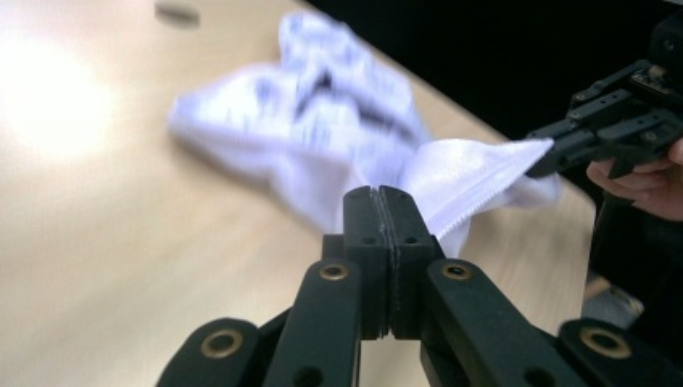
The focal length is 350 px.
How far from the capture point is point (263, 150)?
25.9 cm

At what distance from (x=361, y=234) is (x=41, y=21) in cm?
39.0

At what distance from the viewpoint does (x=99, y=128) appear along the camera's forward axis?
24.7 centimetres

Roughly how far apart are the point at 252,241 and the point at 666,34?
0.992 ft

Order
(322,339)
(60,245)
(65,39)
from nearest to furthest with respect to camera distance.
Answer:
(322,339)
(60,245)
(65,39)

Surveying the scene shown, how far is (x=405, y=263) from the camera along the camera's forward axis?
0.078m

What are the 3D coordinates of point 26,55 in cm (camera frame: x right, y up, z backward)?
(-24.8, 10.9, -27.4)

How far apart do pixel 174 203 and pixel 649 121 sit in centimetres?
31.5

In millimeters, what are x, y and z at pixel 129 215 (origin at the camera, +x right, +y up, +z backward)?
(-128, -13, -210)

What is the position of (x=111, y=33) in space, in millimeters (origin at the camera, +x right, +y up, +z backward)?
(-223, 156, -336)

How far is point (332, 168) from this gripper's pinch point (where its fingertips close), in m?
0.143

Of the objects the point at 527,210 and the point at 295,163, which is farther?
the point at 527,210

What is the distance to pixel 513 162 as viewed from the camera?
206 millimetres

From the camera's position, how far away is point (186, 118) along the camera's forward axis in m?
0.257

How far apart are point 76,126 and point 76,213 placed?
80 millimetres

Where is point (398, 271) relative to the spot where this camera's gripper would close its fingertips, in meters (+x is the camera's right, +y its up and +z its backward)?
(0.003, -0.010, 0.035)

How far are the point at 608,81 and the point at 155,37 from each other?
412 millimetres

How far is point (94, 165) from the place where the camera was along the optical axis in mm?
225

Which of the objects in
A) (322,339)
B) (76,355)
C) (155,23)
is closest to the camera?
(322,339)

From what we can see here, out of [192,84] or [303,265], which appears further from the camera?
[192,84]

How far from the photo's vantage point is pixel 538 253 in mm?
330

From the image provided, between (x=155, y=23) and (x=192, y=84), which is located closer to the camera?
(x=192, y=84)

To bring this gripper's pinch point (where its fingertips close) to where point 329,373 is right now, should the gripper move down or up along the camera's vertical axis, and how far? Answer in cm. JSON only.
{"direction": "down", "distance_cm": 1.7}

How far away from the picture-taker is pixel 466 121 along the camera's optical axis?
489mm

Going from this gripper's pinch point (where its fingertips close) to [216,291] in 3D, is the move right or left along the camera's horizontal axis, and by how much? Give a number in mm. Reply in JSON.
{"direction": "left", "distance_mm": 80}

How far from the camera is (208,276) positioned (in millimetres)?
201

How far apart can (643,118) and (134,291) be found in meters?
0.329
